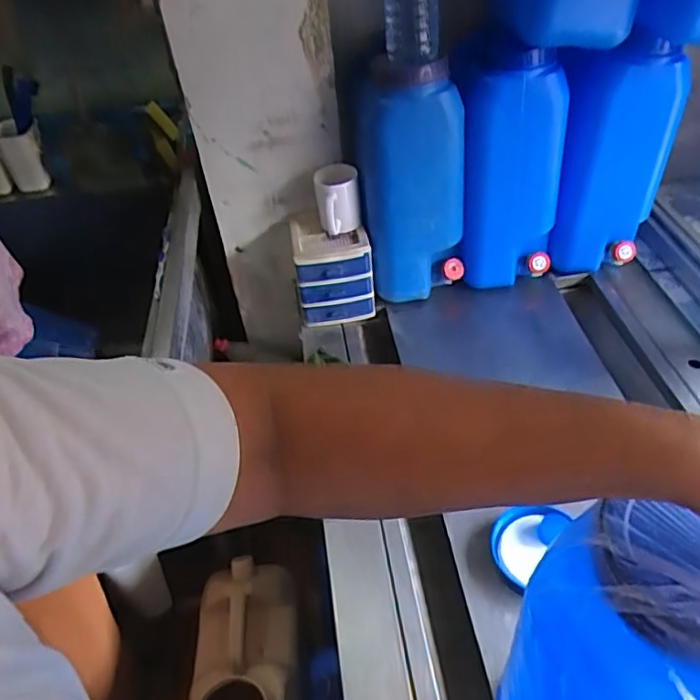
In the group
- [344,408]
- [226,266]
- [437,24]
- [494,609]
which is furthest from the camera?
[226,266]

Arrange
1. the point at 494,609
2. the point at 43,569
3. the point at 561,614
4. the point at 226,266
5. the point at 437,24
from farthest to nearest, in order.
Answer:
the point at 226,266
the point at 437,24
the point at 494,609
the point at 561,614
the point at 43,569

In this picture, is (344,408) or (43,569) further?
(344,408)

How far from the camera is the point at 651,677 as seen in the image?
313mm

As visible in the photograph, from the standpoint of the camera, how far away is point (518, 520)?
31.87 inches

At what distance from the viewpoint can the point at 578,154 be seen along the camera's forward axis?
1.02 metres

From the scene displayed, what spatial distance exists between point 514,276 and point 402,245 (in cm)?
26.2

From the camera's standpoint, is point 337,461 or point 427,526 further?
point 427,526

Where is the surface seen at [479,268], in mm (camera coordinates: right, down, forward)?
(254, -161, 1191)

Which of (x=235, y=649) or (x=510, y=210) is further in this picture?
(x=510, y=210)

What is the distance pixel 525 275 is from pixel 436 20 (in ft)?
1.70

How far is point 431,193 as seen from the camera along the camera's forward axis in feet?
3.42

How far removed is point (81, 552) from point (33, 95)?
119.7 cm

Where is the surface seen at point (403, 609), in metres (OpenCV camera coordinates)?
(0.069, 0.335, 0.781)

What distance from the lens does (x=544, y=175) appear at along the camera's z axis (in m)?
1.05

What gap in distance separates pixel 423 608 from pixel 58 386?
663mm

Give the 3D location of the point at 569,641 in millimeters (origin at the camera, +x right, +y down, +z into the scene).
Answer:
(130, 173, 360)

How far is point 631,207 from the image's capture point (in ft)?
3.66

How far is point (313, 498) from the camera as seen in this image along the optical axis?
0.32m

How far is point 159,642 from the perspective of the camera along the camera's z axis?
1.06 m

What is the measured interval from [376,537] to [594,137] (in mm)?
740

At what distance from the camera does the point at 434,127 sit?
0.97 meters

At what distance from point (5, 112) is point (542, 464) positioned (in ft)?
4.06
